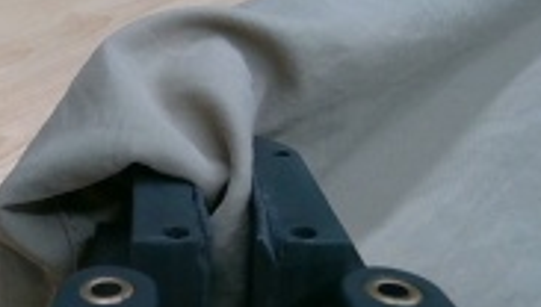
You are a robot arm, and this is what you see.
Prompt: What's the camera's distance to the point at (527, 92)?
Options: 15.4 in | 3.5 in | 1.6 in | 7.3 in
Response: 7.3 in

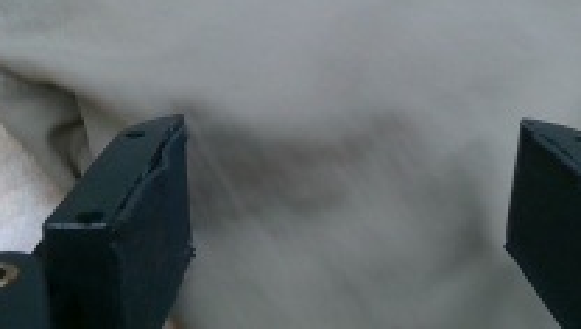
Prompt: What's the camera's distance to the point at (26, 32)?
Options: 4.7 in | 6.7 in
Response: 4.7 in

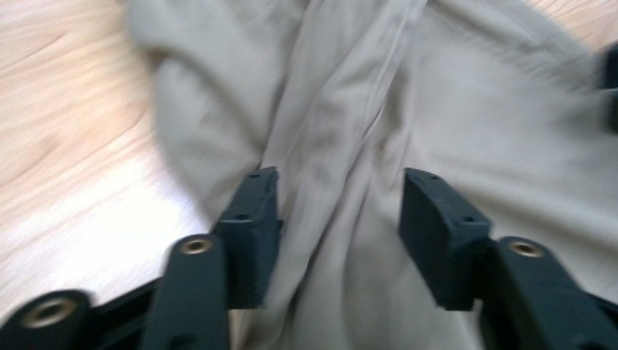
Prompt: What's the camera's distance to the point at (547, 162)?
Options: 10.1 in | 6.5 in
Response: 6.5 in

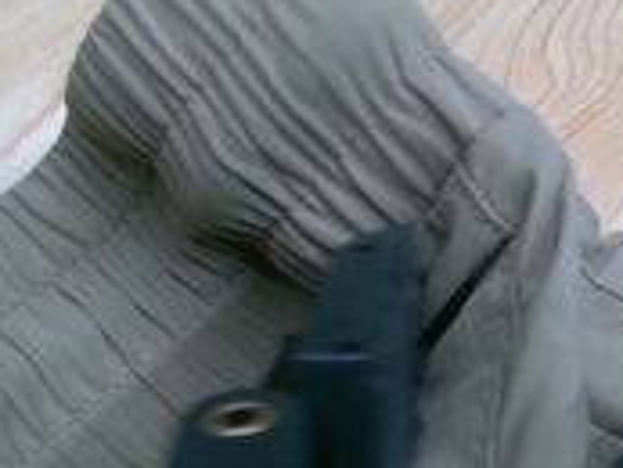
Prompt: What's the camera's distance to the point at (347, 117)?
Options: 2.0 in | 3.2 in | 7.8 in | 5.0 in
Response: 5.0 in

